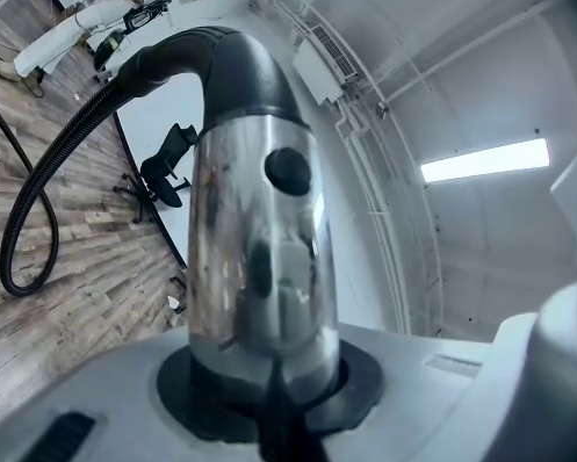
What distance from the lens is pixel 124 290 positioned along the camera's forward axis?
916mm

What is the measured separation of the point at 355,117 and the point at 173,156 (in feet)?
7.98

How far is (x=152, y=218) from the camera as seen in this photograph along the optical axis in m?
1.89

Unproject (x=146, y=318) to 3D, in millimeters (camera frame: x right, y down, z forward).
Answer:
(-1062, 692, 1008)

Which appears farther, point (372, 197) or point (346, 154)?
point (346, 154)

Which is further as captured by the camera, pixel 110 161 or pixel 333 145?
pixel 333 145

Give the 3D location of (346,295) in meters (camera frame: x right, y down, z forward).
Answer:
(1.026, 1.116, 2.964)

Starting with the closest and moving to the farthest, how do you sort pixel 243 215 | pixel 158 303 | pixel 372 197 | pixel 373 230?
pixel 243 215
pixel 158 303
pixel 372 197
pixel 373 230

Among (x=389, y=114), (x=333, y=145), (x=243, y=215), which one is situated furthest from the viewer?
(x=333, y=145)

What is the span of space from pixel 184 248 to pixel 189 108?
2.03 m

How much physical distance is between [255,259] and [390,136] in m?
3.01

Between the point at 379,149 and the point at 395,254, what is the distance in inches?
64.03

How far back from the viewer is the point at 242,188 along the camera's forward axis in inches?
2.76

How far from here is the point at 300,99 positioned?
2452 mm

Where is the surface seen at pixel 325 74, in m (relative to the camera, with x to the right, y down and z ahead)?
(0.563, -2.061, 1.884)

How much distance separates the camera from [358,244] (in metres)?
2.96

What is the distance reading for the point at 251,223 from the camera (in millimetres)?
67

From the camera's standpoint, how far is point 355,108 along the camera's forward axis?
6.838 feet

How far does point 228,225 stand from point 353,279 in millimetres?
3247

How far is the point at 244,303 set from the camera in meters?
0.06

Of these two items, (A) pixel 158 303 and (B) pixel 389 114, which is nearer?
(A) pixel 158 303

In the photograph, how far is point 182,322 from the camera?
1.48 metres

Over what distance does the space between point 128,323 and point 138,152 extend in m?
2.25
